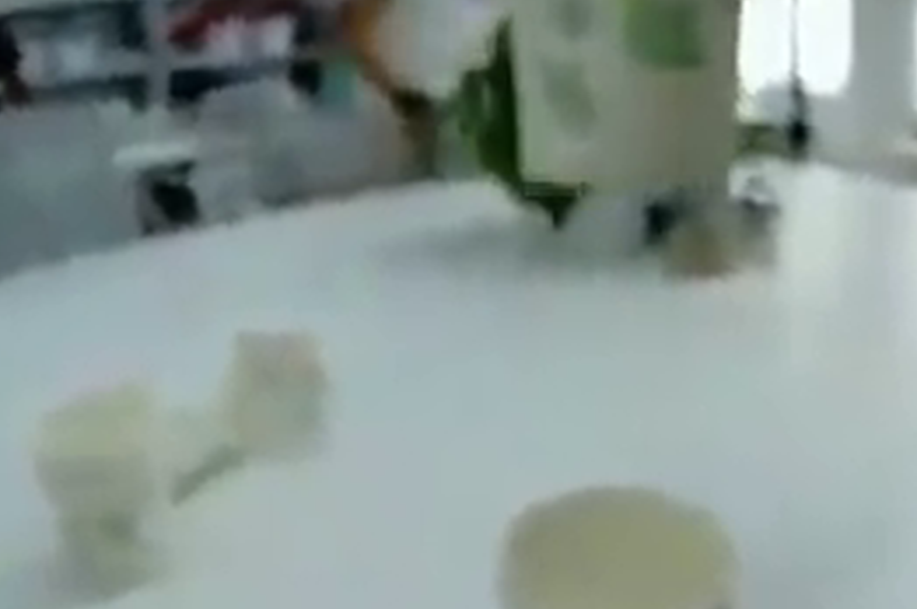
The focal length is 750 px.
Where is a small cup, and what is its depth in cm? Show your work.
Location: (278, 386)
Edges: (225, 395), (327, 395)
Size in the image = 327 - 225 = 102 px
True size ≈ 6.3 cm
Depth = focal length × true size / size in the image = 750 × 6.3 / 102 = 46.3 cm
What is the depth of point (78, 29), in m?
3.909
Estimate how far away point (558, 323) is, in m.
0.685
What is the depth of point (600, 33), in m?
0.148
